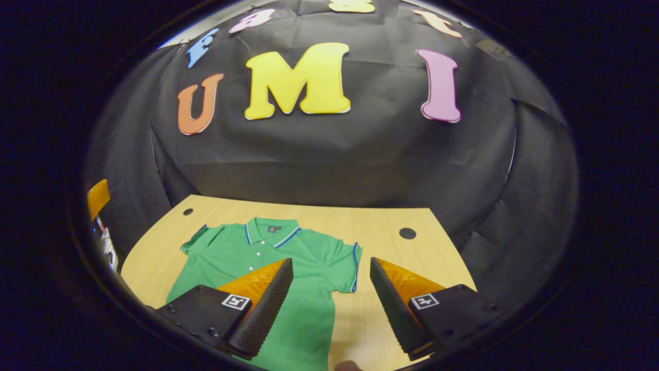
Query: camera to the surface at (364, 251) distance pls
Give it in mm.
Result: About 395 mm from the camera.
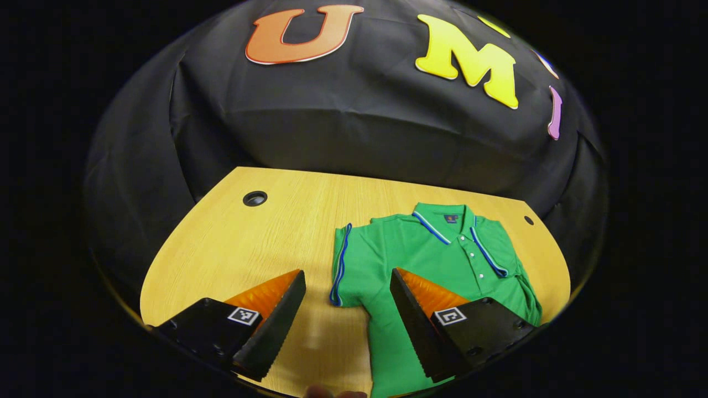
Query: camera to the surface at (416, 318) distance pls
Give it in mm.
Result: About 77 mm from the camera.
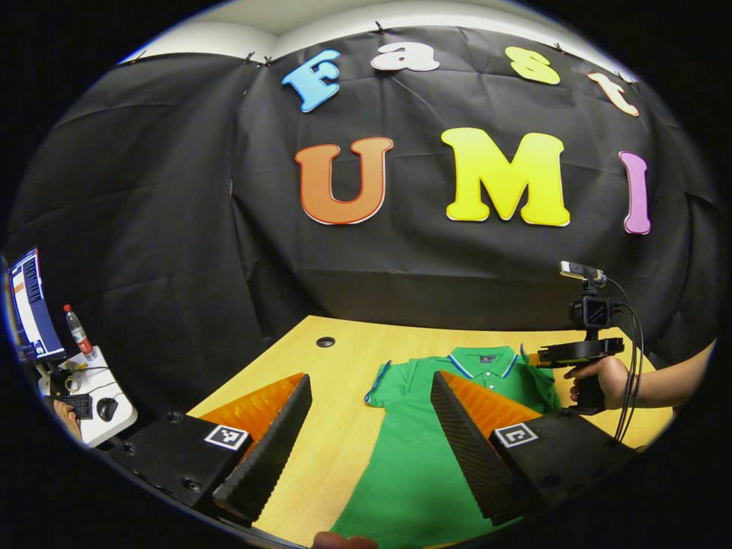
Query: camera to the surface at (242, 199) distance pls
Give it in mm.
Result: About 747 mm from the camera.
